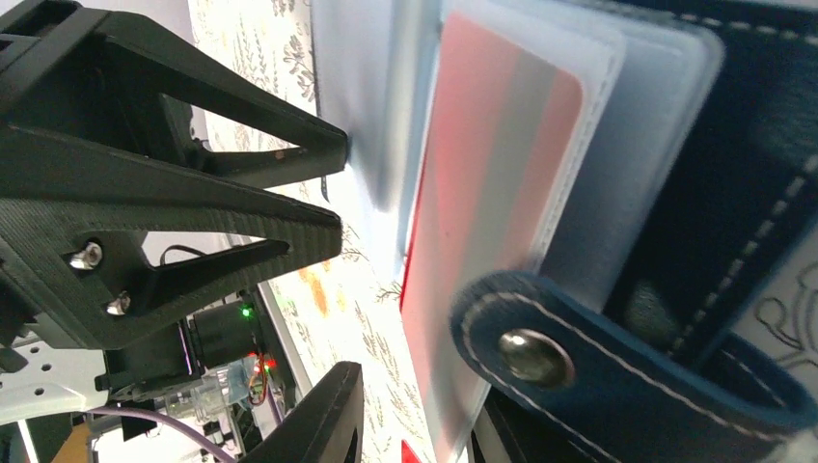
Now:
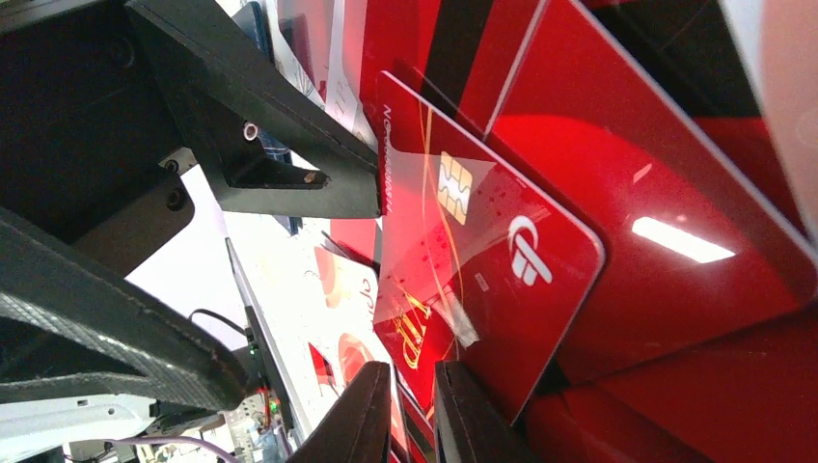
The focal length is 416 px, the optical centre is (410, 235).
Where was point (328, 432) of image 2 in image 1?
on the gripper
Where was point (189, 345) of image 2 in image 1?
moved
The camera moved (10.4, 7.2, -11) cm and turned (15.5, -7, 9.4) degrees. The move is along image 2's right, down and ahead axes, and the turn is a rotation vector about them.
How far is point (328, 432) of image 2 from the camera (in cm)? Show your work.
In image 1: it moves with the camera, so can't triangulate
Depth ≈ 6.1 cm
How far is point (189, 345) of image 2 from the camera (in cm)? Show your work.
In image 1: it moved, so can't triangulate
Depth ≈ 6.1 cm
